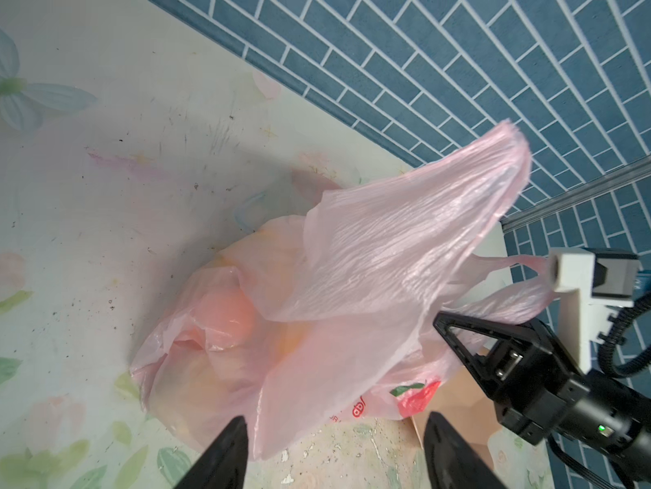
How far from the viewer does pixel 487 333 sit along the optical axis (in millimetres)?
226

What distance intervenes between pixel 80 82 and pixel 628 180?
1.141 m

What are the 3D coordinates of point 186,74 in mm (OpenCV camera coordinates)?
(-209, -237, 441)

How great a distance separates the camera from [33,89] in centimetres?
33.0

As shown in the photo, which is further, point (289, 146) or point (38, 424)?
point (289, 146)

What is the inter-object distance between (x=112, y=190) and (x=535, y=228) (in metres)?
1.076

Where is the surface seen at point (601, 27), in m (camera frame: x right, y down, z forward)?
(0.452, -0.329, 0.459)

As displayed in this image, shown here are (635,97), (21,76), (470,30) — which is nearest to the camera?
(21,76)

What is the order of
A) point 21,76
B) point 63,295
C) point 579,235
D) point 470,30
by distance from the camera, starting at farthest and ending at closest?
point 579,235 → point 470,30 → point 21,76 → point 63,295

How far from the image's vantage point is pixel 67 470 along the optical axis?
23.3 cm

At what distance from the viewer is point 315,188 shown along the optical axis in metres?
0.498

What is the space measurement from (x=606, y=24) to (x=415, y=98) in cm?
30.0

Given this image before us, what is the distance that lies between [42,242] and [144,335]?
128 millimetres

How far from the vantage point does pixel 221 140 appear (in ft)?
1.416

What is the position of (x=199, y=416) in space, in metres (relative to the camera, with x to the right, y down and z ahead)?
(-0.112, 0.144, 0.239)

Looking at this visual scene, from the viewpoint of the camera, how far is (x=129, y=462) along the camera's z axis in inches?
10.01

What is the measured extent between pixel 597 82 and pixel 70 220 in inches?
34.18

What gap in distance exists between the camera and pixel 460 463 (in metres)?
0.065

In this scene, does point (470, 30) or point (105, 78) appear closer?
point (105, 78)

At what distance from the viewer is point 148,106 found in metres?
0.391

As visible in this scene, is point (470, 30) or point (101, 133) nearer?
point (101, 133)

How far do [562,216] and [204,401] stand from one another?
1.036 metres

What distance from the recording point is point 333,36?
1.636ft
